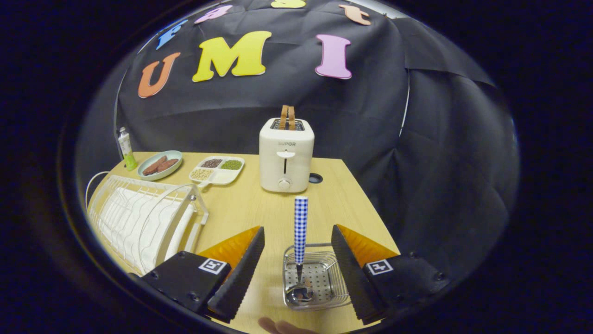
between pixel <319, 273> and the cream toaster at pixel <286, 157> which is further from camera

The cream toaster at pixel <286, 157>.

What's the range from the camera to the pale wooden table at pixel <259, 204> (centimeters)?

It's about 32.3cm away.

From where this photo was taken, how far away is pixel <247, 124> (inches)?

Approximately 22.6in.

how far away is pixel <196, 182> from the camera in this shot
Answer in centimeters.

I'd estimate 34.8cm.

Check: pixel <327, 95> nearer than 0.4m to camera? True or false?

false

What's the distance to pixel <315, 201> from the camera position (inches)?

It's roughly 13.8in from the lens.

